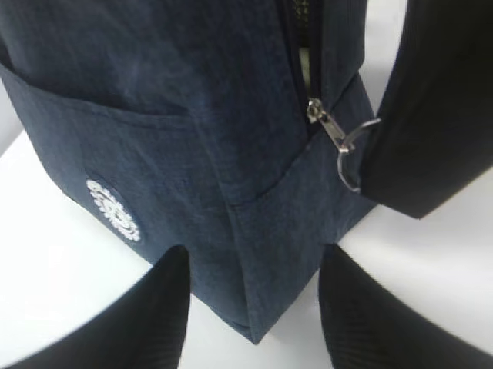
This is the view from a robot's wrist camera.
Does the fabric at (163, 103) appear somewhere other than right of the photo's centre? yes
Suppose the picture is rotated 270 degrees clockwise. Is the fabric at (163, 103) then in the bottom or top half? bottom
Which edge of the photo, left or right, is the small round white logo at (112, 209) nearer to? left
